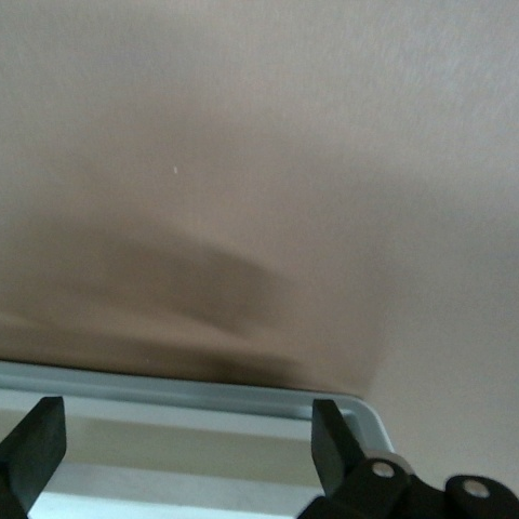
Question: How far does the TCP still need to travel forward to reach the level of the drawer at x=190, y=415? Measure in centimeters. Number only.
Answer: 5.1

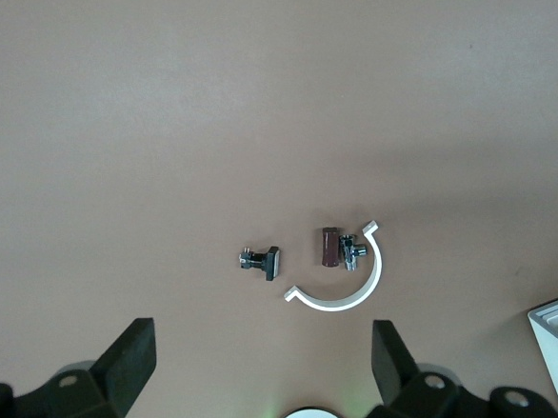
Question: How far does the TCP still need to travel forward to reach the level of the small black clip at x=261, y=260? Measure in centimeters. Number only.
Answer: 44.2

